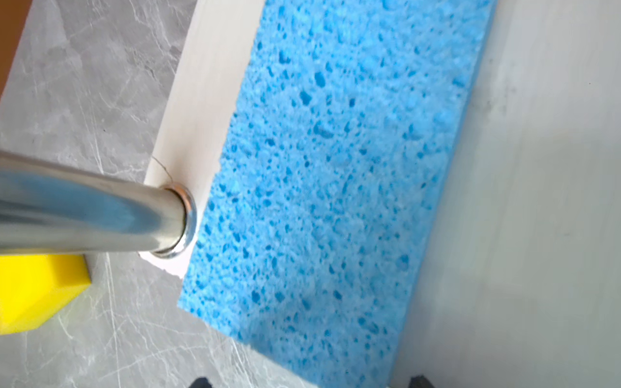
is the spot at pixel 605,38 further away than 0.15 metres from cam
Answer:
no
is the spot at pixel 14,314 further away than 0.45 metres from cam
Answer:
no
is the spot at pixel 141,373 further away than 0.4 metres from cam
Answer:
no
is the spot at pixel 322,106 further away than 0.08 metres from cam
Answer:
yes
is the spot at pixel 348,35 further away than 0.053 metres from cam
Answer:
yes
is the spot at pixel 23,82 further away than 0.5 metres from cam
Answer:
no
